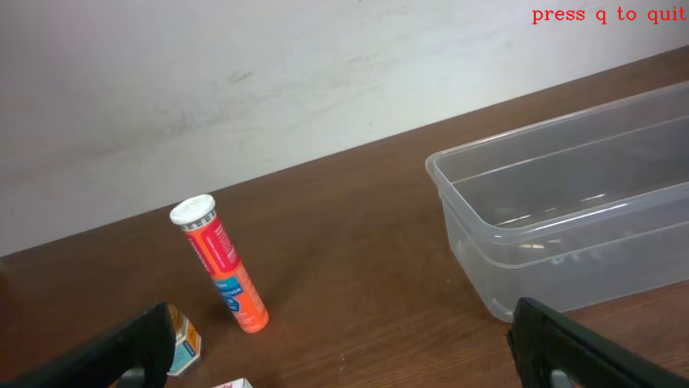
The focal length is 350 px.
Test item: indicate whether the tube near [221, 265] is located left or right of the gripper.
Left.
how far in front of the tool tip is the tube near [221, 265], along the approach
Around 156 mm.
